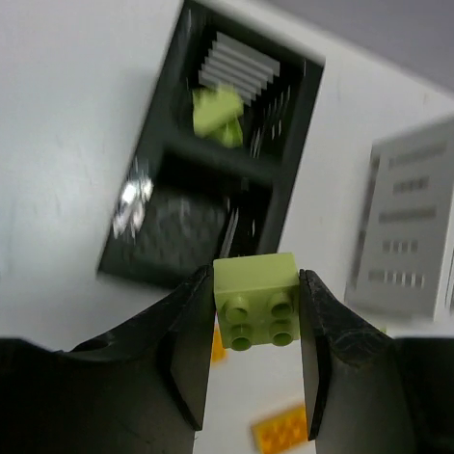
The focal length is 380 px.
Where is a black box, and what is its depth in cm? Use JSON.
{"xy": [218, 201], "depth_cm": 33.2}
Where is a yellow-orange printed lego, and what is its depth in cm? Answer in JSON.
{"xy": [280, 433], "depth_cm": 37.9}
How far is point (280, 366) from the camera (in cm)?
39.9
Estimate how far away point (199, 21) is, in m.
0.24
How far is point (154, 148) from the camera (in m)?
0.23
